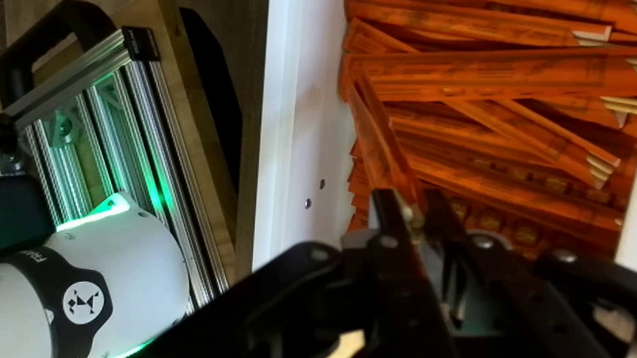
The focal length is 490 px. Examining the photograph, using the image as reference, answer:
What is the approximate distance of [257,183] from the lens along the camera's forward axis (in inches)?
15.11

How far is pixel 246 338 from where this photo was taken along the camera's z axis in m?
0.093

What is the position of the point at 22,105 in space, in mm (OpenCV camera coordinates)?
(-393, -98, 652)

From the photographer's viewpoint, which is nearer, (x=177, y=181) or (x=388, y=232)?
(x=388, y=232)

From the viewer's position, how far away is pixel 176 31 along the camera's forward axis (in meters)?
0.549

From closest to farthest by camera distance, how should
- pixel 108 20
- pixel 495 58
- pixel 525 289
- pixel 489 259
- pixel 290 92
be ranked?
pixel 525 289, pixel 489 259, pixel 495 58, pixel 290 92, pixel 108 20

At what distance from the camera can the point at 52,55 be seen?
0.678 metres

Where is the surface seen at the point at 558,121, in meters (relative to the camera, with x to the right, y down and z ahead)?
(0.172, -0.042, 0.352)

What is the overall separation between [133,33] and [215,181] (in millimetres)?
180

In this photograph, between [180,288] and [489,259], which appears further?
[180,288]

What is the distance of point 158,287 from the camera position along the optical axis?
1.644 feet

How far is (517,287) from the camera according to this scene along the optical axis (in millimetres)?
101

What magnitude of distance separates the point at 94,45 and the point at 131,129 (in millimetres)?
109

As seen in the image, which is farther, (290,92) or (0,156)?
(0,156)

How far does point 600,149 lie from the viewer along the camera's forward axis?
33.4 centimetres

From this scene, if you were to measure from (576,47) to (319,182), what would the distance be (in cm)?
22.5

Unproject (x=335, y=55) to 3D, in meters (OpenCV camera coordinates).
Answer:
(0.014, -0.105, 0.415)

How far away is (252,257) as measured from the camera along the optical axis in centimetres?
40.3

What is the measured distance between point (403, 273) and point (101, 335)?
432mm

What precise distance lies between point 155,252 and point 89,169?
0.200 m

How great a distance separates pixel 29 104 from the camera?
64.2 cm

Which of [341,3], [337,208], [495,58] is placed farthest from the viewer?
[337,208]
